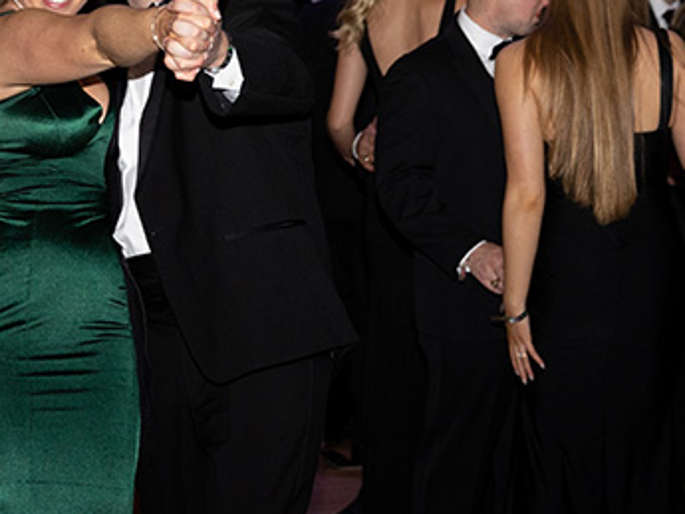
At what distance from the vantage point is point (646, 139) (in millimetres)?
3780

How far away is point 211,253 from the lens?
2932mm

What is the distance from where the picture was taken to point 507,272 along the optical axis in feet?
12.6

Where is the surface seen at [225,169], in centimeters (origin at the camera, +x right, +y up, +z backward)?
(-20, 15, -293)

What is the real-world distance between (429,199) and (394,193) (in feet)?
0.29

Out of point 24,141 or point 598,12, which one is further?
point 598,12

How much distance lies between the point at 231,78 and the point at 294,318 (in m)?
0.52

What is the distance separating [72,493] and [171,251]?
448 mm

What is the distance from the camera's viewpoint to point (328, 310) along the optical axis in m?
2.97

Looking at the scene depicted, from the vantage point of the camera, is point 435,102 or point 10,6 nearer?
point 10,6

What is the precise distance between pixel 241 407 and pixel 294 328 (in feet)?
0.57

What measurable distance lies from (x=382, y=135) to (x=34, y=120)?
159 centimetres

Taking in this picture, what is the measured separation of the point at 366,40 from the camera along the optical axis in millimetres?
5058

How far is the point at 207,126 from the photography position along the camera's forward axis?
2922mm

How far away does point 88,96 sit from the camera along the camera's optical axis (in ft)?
9.40

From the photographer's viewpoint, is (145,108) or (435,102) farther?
(435,102)

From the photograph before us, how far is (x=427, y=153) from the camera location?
4191 mm

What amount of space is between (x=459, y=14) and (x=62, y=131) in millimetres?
1687

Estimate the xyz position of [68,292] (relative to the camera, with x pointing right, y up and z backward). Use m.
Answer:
(-0.46, -0.06, -2.84)

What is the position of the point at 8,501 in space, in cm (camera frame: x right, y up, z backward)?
(-56, -41, -282)

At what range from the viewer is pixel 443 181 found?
418cm
